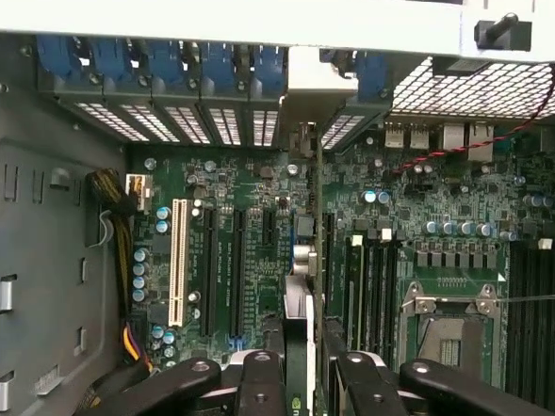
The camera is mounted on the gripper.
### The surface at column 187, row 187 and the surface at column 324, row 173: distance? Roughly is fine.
about 10 centimetres

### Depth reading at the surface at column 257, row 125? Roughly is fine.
about 20 centimetres

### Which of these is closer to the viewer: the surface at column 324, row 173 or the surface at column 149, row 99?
the surface at column 149, row 99

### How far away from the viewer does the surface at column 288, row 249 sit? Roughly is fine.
about 26 centimetres

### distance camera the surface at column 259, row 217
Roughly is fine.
about 26 centimetres

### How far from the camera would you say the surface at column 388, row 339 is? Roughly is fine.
about 26 centimetres

